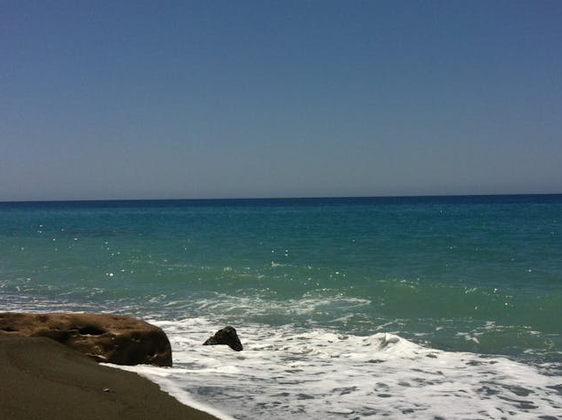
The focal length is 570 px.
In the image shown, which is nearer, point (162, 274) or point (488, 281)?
point (488, 281)

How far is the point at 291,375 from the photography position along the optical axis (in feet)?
22.7

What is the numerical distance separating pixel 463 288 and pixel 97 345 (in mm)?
9306

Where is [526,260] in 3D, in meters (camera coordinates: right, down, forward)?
(8.21, 1.69, 18.34)

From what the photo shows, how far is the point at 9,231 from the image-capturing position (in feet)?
141

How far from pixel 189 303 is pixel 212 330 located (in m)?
3.09

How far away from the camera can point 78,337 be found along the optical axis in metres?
7.10

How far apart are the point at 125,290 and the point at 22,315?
7334 mm

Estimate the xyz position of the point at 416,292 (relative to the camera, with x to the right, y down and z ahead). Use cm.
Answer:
(327, 198, 1334)

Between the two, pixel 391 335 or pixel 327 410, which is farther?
pixel 391 335

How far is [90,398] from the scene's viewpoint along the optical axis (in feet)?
16.2

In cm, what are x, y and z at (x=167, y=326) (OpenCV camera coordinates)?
(-205, 212, 1036)

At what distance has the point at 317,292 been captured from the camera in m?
13.9

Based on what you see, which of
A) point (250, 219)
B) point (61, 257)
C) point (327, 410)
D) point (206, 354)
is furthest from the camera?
point (250, 219)

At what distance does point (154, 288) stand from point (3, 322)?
24.9 ft

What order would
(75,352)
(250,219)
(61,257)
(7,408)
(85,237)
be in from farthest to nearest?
(250,219) → (85,237) → (61,257) → (75,352) → (7,408)

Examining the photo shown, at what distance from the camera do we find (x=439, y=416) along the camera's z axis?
5.32 metres

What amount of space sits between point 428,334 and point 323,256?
40.8 ft

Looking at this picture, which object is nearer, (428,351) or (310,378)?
(310,378)

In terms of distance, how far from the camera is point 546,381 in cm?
663

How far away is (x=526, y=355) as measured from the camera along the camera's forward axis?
7.98 meters

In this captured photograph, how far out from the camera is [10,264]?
20.7 metres

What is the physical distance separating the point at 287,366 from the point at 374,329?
3010mm
